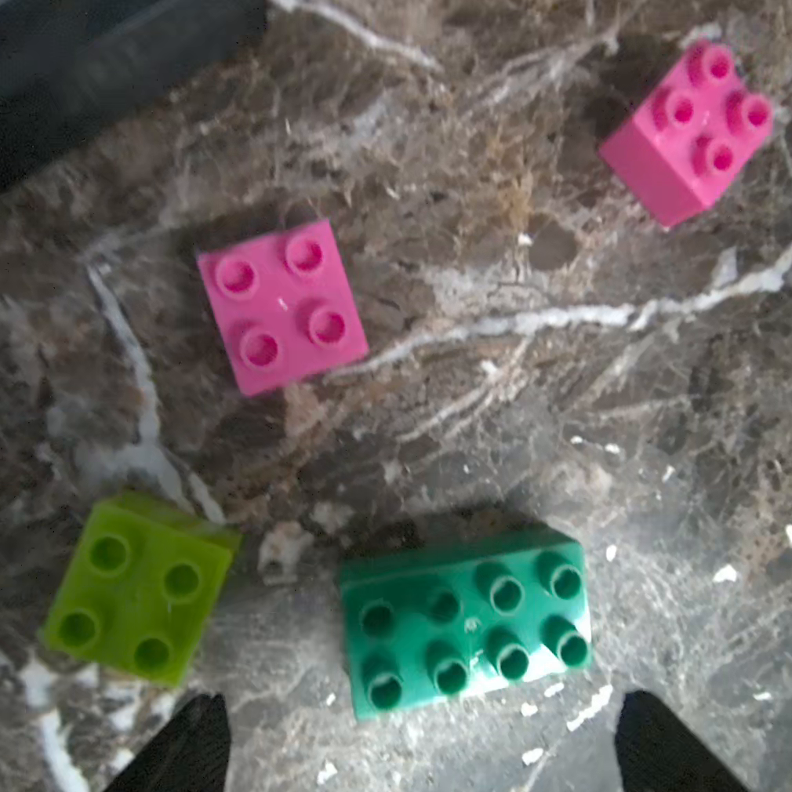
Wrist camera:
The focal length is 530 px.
[request] Were the pink lego brick seen at [695, 131] dragged directly toward the gripper, would it drift left or right in this view?
[1] left [2] right
[reply] [1] left
[request] To wedge a folded napkin into the gap between the pink lego brick seen at [695, 131] and the lime square brick seen at [152, 559], which side of the lime square brick seen at [152, 559] should it go against, from the camera's view: left or right?
[1] right [2] left
[reply] [1] right
[request] If the image were mirrored left to right before planning, on which side, right or left, would the lime square brick seen at [152, 559] appear?
[1] left [2] right
[reply] [2] right
